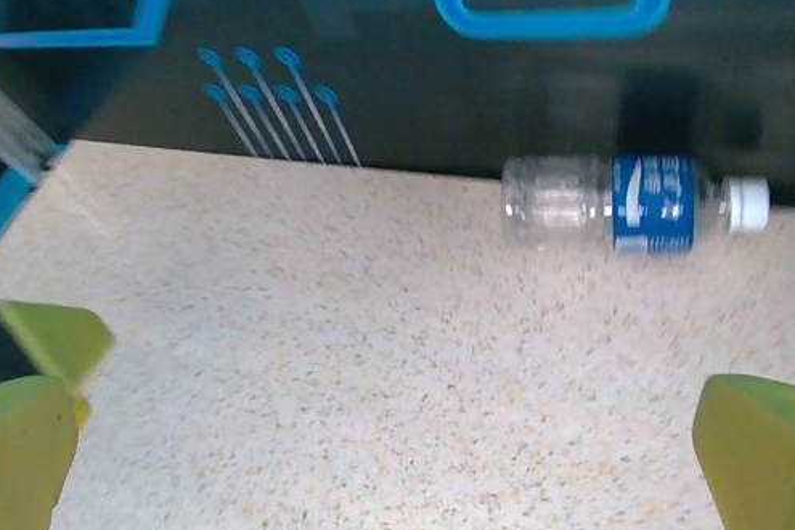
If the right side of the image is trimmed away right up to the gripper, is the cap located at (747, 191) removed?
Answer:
Yes
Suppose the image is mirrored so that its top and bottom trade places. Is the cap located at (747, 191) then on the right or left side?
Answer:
Right
